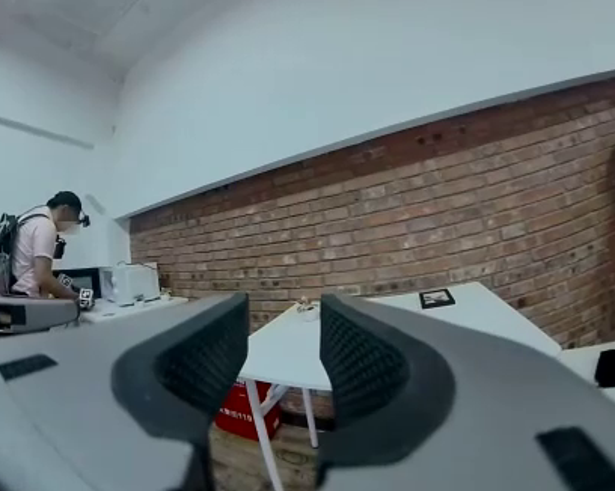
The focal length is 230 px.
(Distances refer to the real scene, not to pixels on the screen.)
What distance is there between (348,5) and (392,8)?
0.24m

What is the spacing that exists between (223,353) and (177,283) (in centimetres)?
166.1

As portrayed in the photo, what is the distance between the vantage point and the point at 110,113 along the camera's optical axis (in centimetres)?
159.7

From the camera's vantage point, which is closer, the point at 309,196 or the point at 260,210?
the point at 309,196

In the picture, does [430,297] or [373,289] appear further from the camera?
[373,289]

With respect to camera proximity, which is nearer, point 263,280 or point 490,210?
point 490,210

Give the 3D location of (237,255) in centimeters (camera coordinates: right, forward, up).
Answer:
(-39.5, 127.0, -6.4)

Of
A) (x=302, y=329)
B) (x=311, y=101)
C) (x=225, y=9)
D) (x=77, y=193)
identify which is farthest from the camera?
(x=77, y=193)

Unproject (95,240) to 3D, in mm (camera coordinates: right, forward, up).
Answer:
(-1815, 1520, -60)

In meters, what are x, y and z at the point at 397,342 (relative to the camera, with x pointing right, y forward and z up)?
(0.030, 0.077, -0.034)

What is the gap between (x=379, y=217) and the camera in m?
0.98

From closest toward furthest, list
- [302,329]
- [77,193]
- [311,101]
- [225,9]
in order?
[302,329] < [311,101] < [225,9] < [77,193]

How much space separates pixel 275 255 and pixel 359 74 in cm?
96.0

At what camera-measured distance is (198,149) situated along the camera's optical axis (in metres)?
1.17

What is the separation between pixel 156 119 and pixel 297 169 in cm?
129.0

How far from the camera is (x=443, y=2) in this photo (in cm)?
59.5

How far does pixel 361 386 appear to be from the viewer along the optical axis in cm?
9.3

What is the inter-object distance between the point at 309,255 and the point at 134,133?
6.019ft

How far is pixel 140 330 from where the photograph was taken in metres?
0.07

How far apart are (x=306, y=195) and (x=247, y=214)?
366mm

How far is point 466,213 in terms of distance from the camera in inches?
33.04

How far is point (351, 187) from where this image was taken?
1007mm

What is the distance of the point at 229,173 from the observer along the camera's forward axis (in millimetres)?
1088
